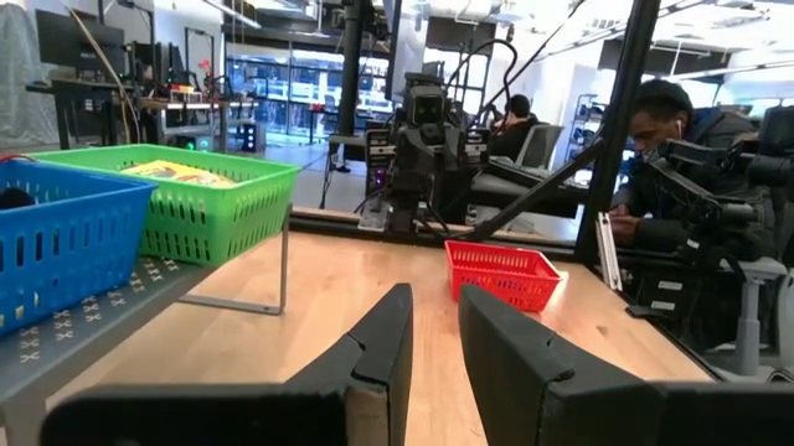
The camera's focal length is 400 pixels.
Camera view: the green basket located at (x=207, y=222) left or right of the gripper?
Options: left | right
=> left
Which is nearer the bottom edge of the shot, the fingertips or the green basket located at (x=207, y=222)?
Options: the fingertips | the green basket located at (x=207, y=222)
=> the fingertips
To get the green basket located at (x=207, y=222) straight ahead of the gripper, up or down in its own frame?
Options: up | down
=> down
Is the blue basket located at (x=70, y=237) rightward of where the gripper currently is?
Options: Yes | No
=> No
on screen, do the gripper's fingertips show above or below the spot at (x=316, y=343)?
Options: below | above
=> above
